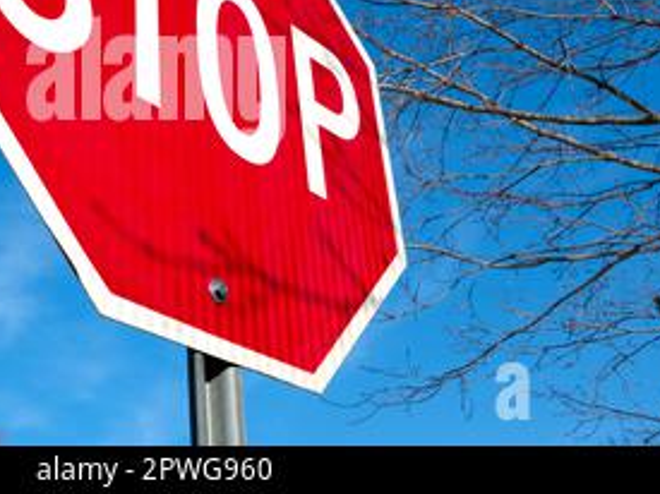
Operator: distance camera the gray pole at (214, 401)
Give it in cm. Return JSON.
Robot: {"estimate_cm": 182.9}
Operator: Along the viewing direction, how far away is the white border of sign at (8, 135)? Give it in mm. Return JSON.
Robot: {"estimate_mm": 1728}
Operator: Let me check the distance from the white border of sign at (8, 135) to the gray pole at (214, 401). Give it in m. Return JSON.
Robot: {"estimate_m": 0.389}
